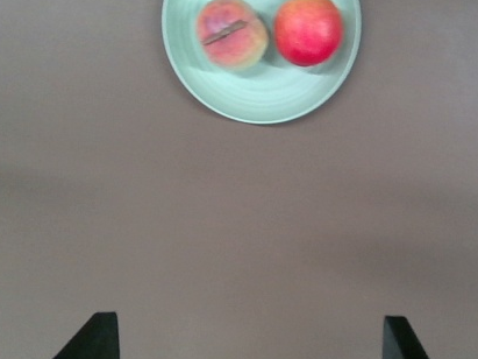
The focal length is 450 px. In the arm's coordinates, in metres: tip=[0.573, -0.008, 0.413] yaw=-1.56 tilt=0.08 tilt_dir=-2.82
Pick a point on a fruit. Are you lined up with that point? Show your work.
Fruit: at (308, 22)
Going straight down, the gripper lands at: (264, 145)
Error right in the picture ≈ 0.050 m
Error up in the picture ≈ 0.140 m
Picture right, in the arm's axes = (cos(yaw), sin(yaw)) = (cos(-1.56), sin(-1.56)) = (0.011, -1.000)
Picture up, in the arm's axes = (-sin(yaw), cos(yaw)) = (1.000, 0.011)
Move = error right × picture right + error up × picture up = 0.050 × (0.011, -1.000) + 0.140 × (1.000, 0.011) = (0.141, -0.048) m
Goal = tip + move = (0.573, -0.008) + (0.141, -0.048) = (0.714, -0.056) m
Length of the move = √(0.141² + (-0.048)²) = 0.149 m
Lined up (within 0.02 m)? 0.149 ≥ 0.02, so no
